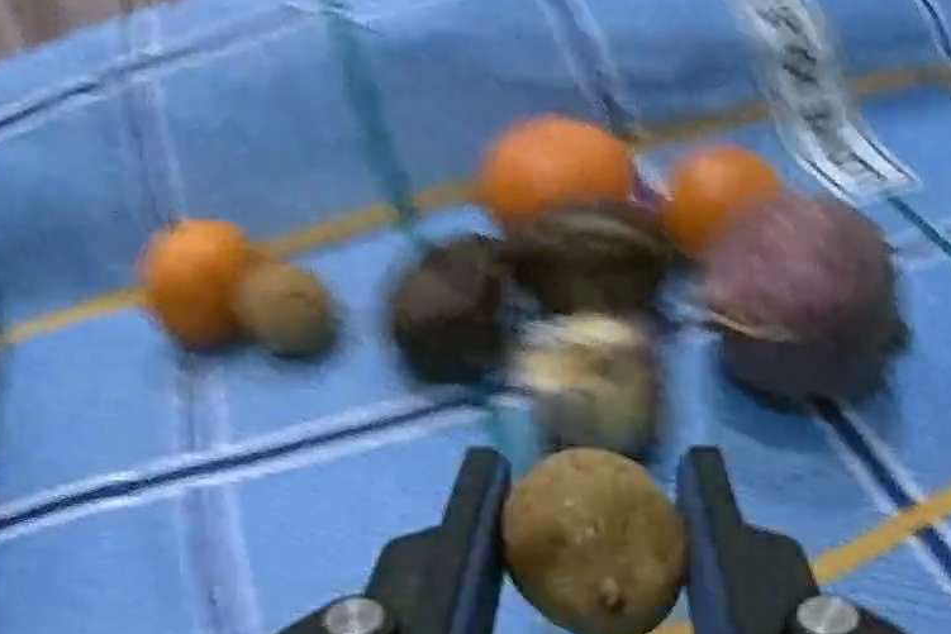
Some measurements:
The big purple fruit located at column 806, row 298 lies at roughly 16.5 cm from the camera.
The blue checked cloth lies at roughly 18.8 cm from the camera.
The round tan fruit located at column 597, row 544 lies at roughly 9.9 cm from the camera.
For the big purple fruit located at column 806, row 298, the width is 4.6 cm.
